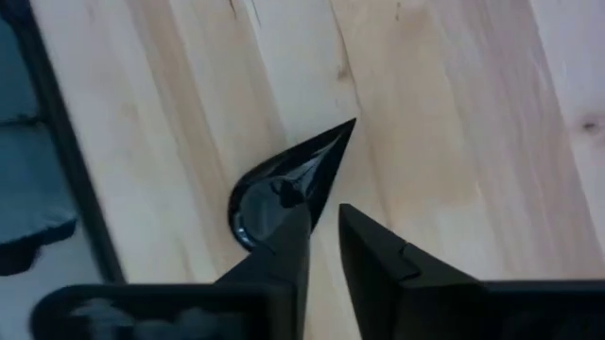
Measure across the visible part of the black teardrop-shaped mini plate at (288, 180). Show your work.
Actual size ~ 4.2 cm
Opposite edges: (282, 152), (316, 223)
Size in pixels = sqrt((316 - 282)**2 + (223 - 152)**2) = 79 px
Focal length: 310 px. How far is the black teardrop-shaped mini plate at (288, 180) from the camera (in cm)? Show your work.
Depth = focal length * actual size / size in pixels = 310 * 4.2 / 79 = 16.5 cm
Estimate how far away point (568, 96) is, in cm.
14.3
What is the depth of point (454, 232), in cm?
16.0
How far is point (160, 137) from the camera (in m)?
0.193
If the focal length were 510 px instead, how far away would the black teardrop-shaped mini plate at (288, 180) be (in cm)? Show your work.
Depth = focal length * actual size / size in pixels = 510 * 4.2 / 79 = 27.1 cm
